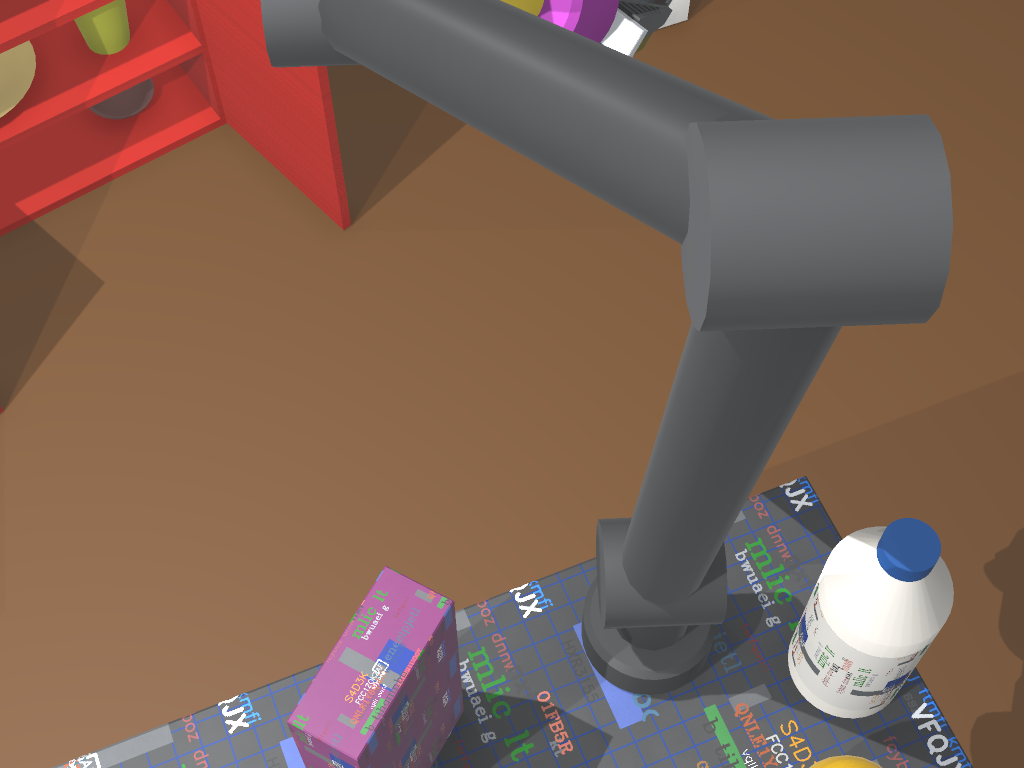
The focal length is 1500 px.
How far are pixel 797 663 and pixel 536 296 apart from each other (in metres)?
1.20

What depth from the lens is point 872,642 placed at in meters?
0.79

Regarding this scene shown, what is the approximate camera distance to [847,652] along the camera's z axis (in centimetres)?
81.9

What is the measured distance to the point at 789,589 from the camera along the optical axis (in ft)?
3.08

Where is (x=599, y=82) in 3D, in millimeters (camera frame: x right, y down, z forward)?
(28, -97, 485)

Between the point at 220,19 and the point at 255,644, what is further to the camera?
the point at 220,19

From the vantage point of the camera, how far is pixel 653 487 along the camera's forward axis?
2.169ft

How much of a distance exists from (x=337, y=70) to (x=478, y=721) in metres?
1.53

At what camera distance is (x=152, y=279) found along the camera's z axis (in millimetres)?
2061

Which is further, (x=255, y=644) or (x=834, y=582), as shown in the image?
(x=255, y=644)

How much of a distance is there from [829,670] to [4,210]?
158.9 centimetres

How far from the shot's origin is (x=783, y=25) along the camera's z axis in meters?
2.30

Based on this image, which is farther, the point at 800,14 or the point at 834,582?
the point at 800,14

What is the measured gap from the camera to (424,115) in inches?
86.92

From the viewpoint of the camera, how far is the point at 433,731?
843mm

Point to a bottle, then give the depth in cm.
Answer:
(871, 618), 78.8 cm

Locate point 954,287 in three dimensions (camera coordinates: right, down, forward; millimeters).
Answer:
(606, -132, 2055)

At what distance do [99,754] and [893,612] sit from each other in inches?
18.32
